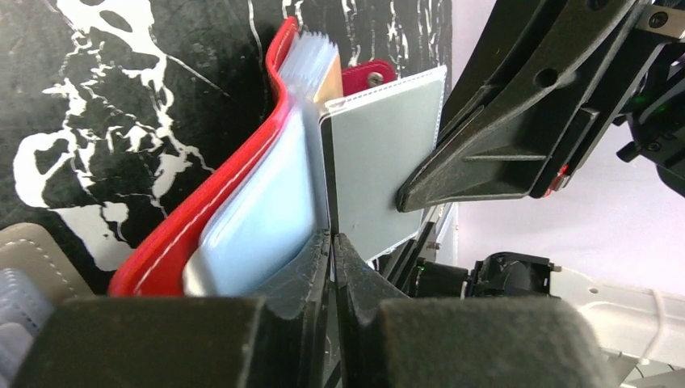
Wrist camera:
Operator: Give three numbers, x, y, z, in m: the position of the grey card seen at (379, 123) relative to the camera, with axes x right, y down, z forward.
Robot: (0.016, -0.027, 0.127)
